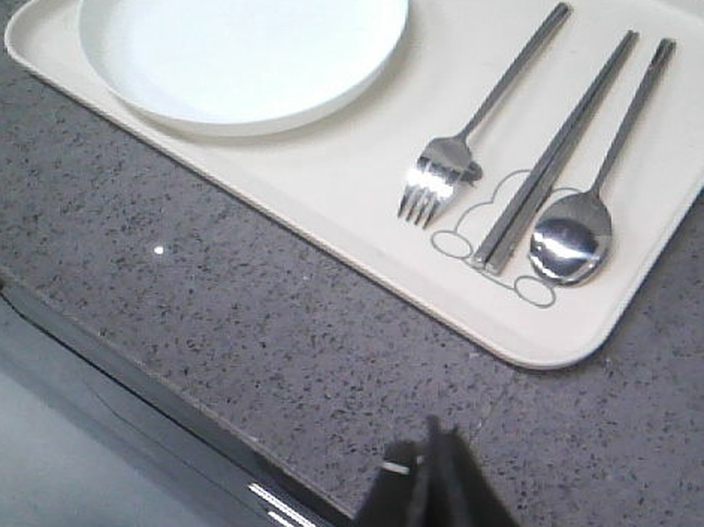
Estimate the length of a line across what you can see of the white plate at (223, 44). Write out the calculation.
Actual size ≈ 17.2 cm
Opposite edges: (81, 44), (395, 44)
Size in pixels = 395 − 81 = 314 px
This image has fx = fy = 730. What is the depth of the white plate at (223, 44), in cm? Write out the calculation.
Depth = focal length × actual size / size in pixels = 730 × 17.2 / 314 = 40.0 cm
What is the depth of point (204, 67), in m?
0.415
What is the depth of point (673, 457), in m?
0.306
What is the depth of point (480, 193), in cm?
37.6
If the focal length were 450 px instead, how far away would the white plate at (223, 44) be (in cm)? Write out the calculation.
Depth = focal length × actual size / size in pixels = 450 × 17.2 / 314 = 24.6 cm
